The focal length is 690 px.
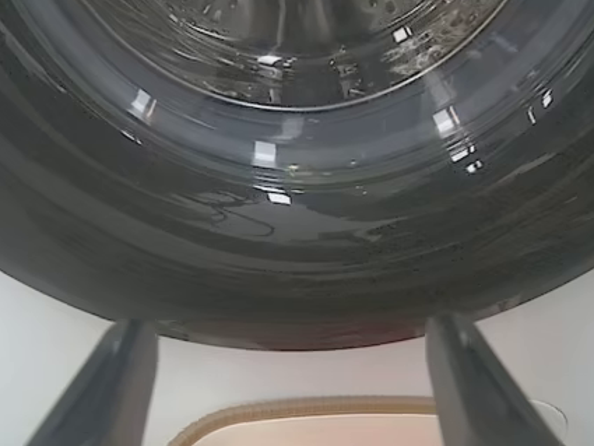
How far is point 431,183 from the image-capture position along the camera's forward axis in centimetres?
40.3

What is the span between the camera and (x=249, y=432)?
1.618ft

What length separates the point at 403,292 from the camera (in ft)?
1.348

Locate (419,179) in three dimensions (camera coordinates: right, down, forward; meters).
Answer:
(0.073, -0.025, 0.403)

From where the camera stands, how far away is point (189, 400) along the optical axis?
0.510 m

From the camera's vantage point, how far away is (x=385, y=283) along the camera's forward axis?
16.06 inches

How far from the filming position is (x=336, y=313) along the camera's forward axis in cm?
41.3

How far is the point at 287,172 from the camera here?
39.8 centimetres

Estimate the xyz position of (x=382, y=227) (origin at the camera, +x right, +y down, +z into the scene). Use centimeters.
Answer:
(5.1, 0.3, 40.1)

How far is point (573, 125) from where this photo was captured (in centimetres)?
38.2

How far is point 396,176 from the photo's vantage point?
40.3 centimetres

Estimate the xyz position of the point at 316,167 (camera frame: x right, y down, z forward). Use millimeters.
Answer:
(12, -32, 401)
